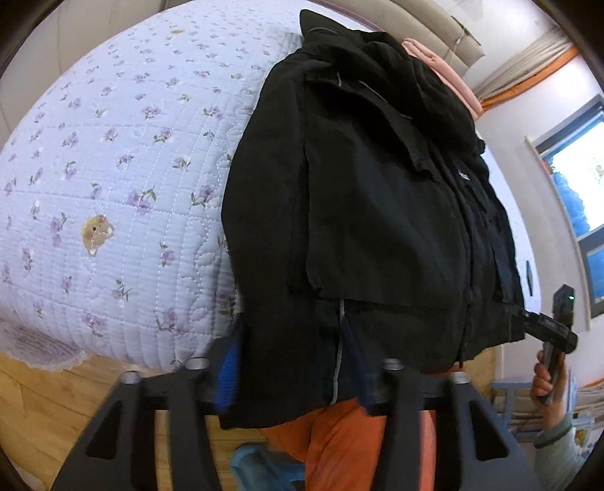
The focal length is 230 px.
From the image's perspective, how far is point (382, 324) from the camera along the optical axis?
0.139 meters

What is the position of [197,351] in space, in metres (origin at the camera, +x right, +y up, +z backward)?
(-0.051, -0.049, -0.105)

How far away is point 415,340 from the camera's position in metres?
0.151

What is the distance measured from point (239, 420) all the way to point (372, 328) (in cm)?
9.5

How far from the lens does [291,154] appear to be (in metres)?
0.127

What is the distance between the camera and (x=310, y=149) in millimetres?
140

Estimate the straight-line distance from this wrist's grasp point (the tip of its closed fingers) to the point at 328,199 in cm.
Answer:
7.2

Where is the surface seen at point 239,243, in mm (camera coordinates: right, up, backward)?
(-29, 7, -114)

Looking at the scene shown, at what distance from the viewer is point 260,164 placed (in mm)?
123

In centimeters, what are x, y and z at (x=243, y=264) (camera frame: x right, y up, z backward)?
(-2.6, -0.4, -11.3)

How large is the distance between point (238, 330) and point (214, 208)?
7.2cm

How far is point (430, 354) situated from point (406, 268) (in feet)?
0.274

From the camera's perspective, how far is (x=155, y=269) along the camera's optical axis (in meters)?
0.106

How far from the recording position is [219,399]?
6.0cm

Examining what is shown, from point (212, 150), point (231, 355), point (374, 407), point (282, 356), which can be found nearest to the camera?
point (374, 407)

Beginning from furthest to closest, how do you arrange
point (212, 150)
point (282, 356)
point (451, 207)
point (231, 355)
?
point (451, 207) > point (212, 150) > point (282, 356) > point (231, 355)

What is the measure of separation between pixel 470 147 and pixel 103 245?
1.466 ft

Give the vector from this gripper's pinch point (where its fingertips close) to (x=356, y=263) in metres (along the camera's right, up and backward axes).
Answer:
(0.036, 0.031, -0.004)

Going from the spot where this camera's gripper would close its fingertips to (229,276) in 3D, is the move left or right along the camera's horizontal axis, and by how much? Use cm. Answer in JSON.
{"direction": "left", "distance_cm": 3.6}

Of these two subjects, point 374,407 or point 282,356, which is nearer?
point 374,407

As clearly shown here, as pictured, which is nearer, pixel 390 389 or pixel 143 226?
pixel 390 389

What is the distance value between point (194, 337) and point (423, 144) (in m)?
0.321

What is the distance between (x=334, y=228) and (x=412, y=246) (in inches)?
2.31

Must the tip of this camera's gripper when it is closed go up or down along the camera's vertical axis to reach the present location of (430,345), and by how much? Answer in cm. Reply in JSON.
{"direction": "down", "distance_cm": 3.7}

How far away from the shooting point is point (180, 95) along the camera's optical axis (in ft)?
0.473

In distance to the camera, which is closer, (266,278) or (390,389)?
(390,389)

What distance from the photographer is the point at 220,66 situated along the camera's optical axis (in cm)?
17.6
